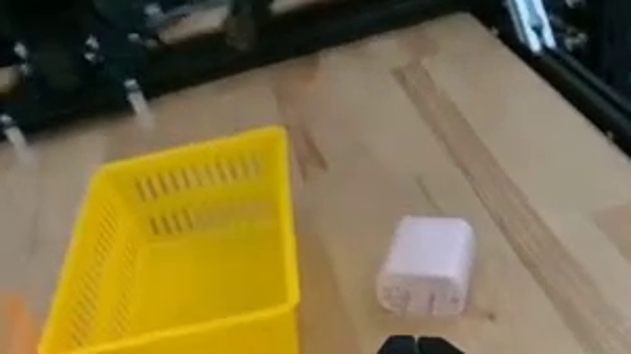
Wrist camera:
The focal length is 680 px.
Measured from the camera, the spot at pixel (449, 135) is 46.2 centimeters away.
The spot at pixel (84, 340) is at a depth of 31.2 centimeters.
The spot at pixel (51, 61) is at a depth of 57.5 centimeters.
The photo places the spot at pixel (334, 128) at a depth of 50.1 centimeters.
Measured point to point, the spot at pixel (510, 17) and the spot at pixel (365, 78) are 13.4 centimeters apart.
From where the picture was taken, the spot at pixel (365, 78) is about 55.8 centimeters away.
The range from the camera to the spot at pixel (510, 17) is 57.6 centimeters.
Measured from the camera, the spot at pixel (529, 279) is 33.6 centimeters away.
